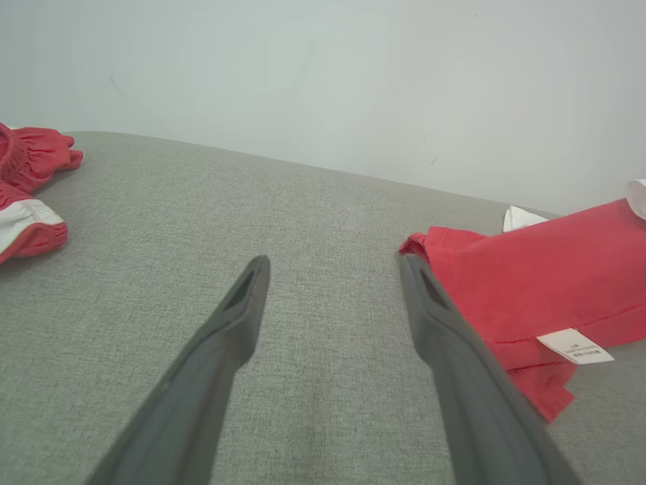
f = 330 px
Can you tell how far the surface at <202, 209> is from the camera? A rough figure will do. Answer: The depth is 29 cm.
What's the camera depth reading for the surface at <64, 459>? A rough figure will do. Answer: Close to 13 cm.
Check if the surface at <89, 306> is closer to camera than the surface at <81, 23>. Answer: yes
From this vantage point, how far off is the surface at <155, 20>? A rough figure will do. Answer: Roughly 51 cm.
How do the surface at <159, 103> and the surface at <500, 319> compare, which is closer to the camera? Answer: the surface at <500, 319>
